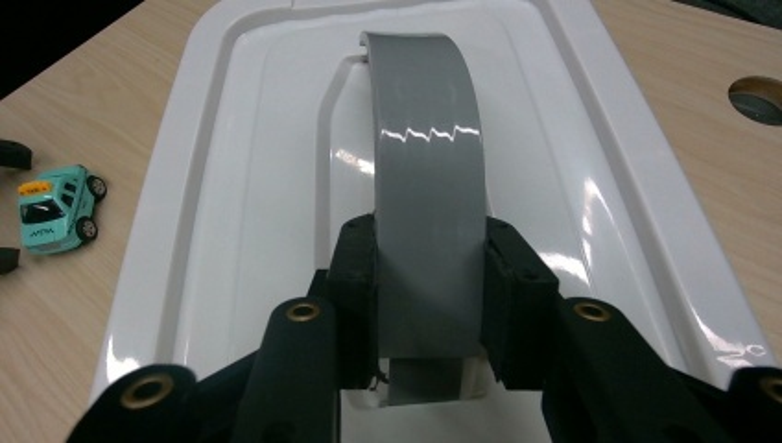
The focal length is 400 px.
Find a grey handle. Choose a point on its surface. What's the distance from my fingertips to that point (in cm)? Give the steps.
Where the fingertips would meet: at (422, 244), depth ≈ 11.2 cm
Grey handle: at (425, 167), depth ≈ 8.9 cm
Forward = object depth - fingertip depth = 8.9 - 11.2 = -2.3 cm
Right of the fingertips ≈ -0.1 cm
Down from the fingertips ≈ -1.9 cm
Straight-line distance = sqrt(forward^2 + right^2 + down^2) = sqrt((-2.3)^2 + (-0.1)^2 + (-1.9)^2) = 3.0 cm
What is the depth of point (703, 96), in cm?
30.0
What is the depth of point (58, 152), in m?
0.330
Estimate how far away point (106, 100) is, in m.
0.354
